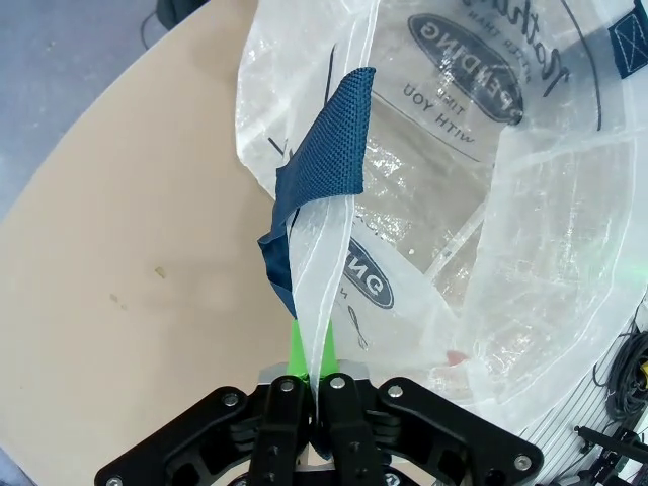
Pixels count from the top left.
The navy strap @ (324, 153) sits 4.3 inches from the camera.
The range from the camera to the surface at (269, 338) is 14.1 inches.
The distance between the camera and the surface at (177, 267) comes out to 13.3 inches.
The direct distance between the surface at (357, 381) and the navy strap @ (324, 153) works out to 2.9 inches.
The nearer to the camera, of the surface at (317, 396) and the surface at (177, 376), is the surface at (317, 396).
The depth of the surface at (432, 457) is 3.6 inches.
